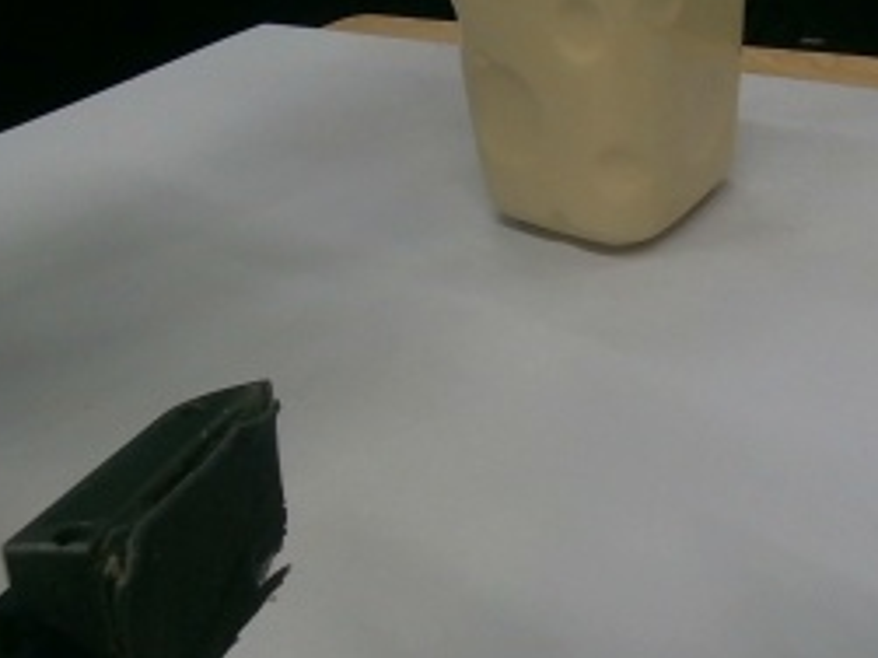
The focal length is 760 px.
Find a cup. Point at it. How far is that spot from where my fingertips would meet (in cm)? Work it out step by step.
Where the fingertips would meet: pixel (575, 442), depth ~ 11.2 cm
Cup: pixel (606, 96), depth ~ 24.0 cm
Ahead = object depth - fingertip depth = 24.0 - 11.2 = 12.8 cm
Right of the fingertips ~ 2.0 cm
Down from the fingertips ~ -10.0 cm
Straight-line distance = sqrt(ahead**2 + right**2 + down**2) = sqrt(12.8**2 + 2.0**2 + (-10.0)**2) = 16.4 cm
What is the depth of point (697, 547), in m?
0.184
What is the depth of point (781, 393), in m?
0.219
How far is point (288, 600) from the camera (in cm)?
18.8
